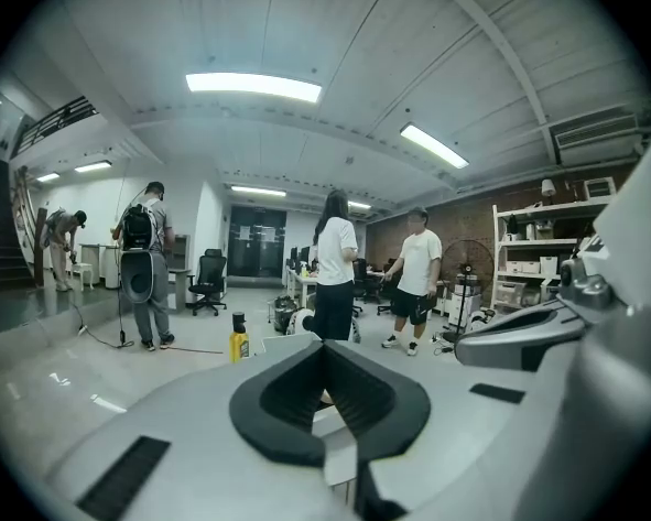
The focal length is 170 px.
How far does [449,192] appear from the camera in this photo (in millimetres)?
2939

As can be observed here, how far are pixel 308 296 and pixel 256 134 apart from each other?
8.239ft

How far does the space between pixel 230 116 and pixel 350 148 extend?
1746 millimetres

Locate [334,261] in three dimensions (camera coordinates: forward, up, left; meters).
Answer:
(1.260, -0.009, -0.067)

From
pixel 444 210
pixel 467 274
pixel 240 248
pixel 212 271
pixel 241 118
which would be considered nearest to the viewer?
pixel 241 118

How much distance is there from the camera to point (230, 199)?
405.4 centimetres

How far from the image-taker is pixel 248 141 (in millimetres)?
2102

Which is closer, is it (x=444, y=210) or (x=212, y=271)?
(x=212, y=271)

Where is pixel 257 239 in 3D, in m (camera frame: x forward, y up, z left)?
(4.567, 0.601, 1.969)

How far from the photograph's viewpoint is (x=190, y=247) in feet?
7.578

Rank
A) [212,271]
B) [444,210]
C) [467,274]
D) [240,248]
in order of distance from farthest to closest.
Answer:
[240,248], [444,210], [212,271], [467,274]

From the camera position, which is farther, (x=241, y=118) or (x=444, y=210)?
(x=444, y=210)

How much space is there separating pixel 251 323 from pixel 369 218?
4571 mm

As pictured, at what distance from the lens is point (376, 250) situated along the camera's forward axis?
16.875ft

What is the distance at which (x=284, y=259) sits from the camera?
15.722ft

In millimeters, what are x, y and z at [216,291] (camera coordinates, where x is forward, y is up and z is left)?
(2431, -519, 1794)

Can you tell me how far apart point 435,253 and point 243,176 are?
148.53 inches

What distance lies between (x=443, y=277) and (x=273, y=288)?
168.84 inches

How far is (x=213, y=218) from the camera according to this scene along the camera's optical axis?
120.41 inches

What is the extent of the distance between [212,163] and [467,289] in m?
5.151

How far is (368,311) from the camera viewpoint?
333.6 cm

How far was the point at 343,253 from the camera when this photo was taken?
121.1cm

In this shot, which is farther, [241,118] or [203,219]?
[203,219]
